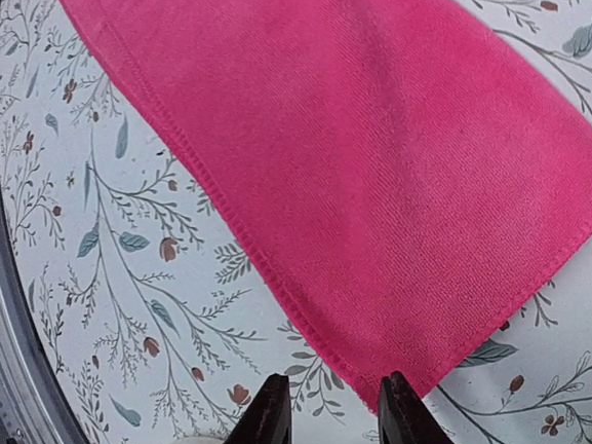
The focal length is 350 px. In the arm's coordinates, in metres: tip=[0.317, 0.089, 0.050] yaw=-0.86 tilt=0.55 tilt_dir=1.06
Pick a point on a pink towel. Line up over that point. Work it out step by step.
Pink towel: at (402, 177)
Where the gripper would land: (356, 343)
Offset right in the picture ≈ 0.020 m
Offset up in the picture ≈ 0.067 m
Picture right, in the arm's axes = (cos(yaw), sin(yaw)) = (cos(-0.86), sin(-0.86)) = (0.652, -0.758)
Picture up, in the arm's axes = (-sin(yaw), cos(yaw)) = (0.758, 0.652)
Move = offset right × picture right + offset up × picture up = 0.020 × (0.652, -0.758) + 0.067 × (0.758, 0.652) = (0.064, 0.029) m
Target = tip + move = (0.317, 0.089) + (0.064, 0.029) = (0.381, 0.118) m
Length of the move = √(0.064² + 0.029²) = 0.070 m
Lined up already (within 0.02 m)? 0.070 ≥ 0.02, so no
